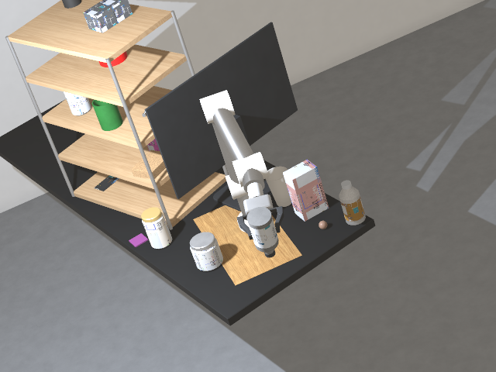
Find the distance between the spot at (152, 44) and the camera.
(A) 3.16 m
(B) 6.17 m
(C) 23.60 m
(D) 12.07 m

B

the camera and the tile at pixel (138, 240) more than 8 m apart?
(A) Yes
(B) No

B

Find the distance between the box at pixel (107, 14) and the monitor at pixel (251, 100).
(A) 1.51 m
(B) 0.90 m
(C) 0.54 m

C

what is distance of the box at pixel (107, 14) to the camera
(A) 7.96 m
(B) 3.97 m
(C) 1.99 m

B

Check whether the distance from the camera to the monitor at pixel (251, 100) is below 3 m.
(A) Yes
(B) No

B

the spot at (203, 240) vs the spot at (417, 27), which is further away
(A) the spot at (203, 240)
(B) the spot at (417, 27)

B

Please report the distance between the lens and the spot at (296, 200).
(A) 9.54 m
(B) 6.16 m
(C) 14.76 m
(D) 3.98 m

D

